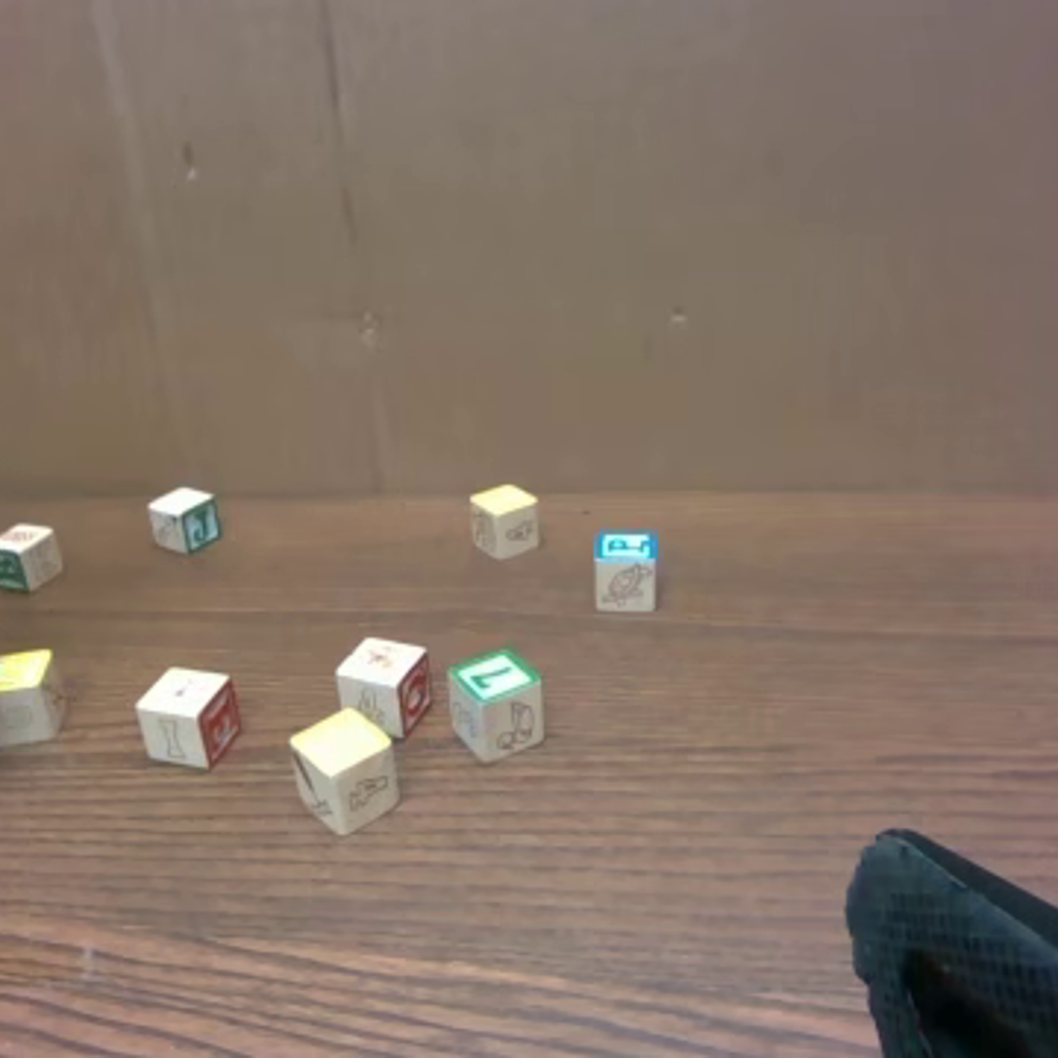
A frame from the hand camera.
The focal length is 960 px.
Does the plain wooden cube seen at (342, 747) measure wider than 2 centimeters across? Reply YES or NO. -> YES
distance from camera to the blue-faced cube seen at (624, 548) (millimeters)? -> 480 millimeters
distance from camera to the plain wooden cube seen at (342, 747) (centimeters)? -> 36.3 centimeters
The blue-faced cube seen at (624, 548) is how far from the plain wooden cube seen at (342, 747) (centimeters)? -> 19.3 centimeters
